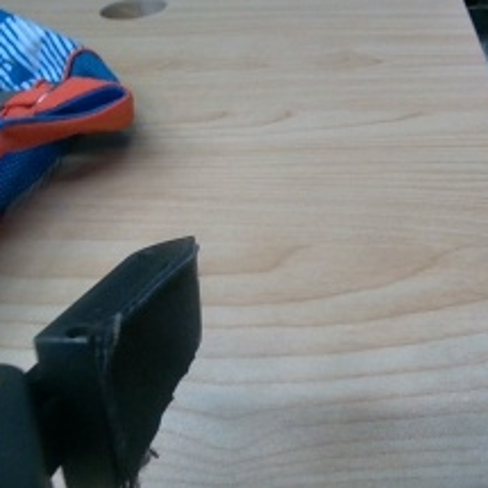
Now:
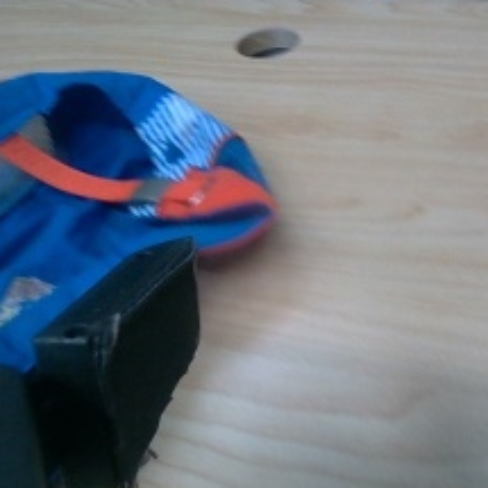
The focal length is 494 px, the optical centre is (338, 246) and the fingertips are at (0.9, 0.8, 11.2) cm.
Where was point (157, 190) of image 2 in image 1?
out of view
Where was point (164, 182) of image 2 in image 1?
[7, 93]
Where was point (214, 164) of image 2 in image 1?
[65, 78]
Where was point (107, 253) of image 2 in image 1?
out of view
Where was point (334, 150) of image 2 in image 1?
[202, 80]
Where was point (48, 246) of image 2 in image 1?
out of view
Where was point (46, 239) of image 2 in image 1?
out of view
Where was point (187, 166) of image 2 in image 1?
[35, 81]
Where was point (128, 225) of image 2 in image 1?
out of view
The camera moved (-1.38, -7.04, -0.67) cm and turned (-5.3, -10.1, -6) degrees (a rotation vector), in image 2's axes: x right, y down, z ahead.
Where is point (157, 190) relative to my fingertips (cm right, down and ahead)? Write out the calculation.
In image 1: out of view, so can't triangulate
Depth ≈ 23.3 cm
Right of the camera = (x - centre x) · depth / focal length = (157 - 338) · 23.3 / 494 = -8.5 cm
Down from the camera = (y - centre y) · depth / focal length = (190 - 246) · 23.3 / 494 = -2.6 cm
From the fingertips = (right, down, depth) - fingertips = (-8.5, -2.6, 23.3) - (0.9, 0.8, 11.2) = (-9.4, -3.4, 12.1) cm
Is that point where the fingertips would close? no
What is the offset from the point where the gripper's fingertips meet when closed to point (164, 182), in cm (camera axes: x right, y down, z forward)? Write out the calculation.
In image 1: (7, 93)
Lens distortion: small
With the camera's turn undone = (7, 93) rotated by (5.3, 10.1, 6) degrees = (130, 30)
Disparity in y = 30 - 182 = -152 px
Pixels from centre = 30 - 246 = -216 px
Depth = (focal length · move down - pixels from centre · move ahead) / disparity = (494 · (-7.04) - (-216) · (-0.67)) / (-152) = (-3477.76 - 144.72) / (-152) = -3622.48 / (-152) = 23.8 cm
Right of the camera = (x - centre x) · depth / focal length = (164 - 338) · 23.8 / 494 = -8.4 cm
Down from the camera = (y - centre y) · depth / focal length = (182 - 246) · 23.8 / 494 = -3.1 cm
From the fingertips = (right, down, depth) - fingertips = (-8.4, -3.1, 23.8) - (0.9, 0.8, 11.2) = (-9.3, -3.9, 12.6) cm
Is that point where the fingertips would close? no
